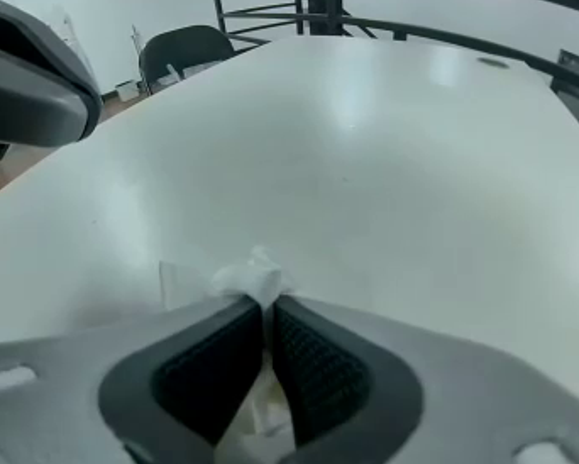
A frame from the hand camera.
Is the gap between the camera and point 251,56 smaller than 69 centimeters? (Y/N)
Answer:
Y
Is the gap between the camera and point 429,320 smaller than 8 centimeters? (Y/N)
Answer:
N
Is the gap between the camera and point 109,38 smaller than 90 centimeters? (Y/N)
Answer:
N
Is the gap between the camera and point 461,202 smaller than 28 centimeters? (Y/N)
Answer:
Y
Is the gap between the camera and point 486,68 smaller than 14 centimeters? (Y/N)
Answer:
N
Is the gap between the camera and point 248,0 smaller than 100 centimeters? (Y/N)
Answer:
N
